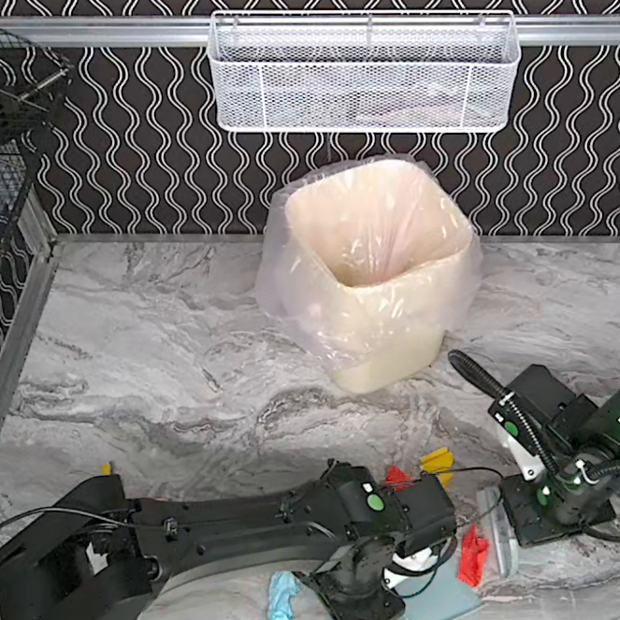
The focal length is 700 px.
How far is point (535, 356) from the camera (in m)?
1.07
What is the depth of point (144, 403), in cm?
102.2
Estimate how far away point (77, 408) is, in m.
1.02
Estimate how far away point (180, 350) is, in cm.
108.4
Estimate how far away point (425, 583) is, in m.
0.72
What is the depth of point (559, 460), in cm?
61.8
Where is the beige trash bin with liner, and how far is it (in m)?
(369, 265), 0.998 m
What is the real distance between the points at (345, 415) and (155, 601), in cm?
56.5
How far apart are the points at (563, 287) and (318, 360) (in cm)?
50.5
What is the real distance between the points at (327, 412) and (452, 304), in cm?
24.5
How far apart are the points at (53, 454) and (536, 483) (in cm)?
66.5
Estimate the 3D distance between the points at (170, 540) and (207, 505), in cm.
4.5
